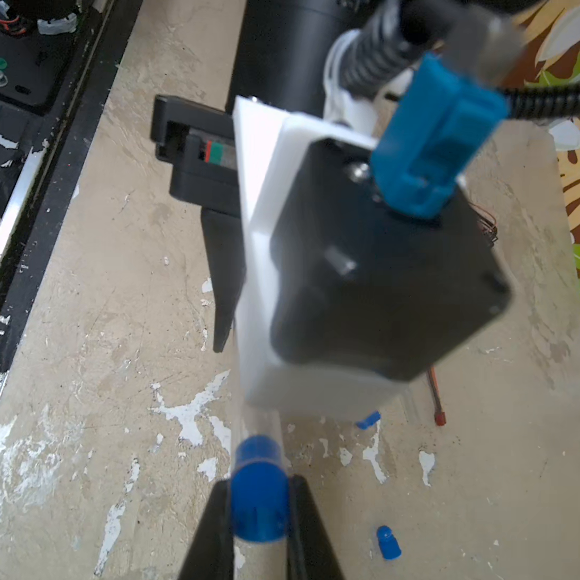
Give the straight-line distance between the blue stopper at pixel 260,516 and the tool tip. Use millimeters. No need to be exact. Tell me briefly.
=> The blue stopper at pixel 260,516 sits 12 mm from the gripper's fingertips.
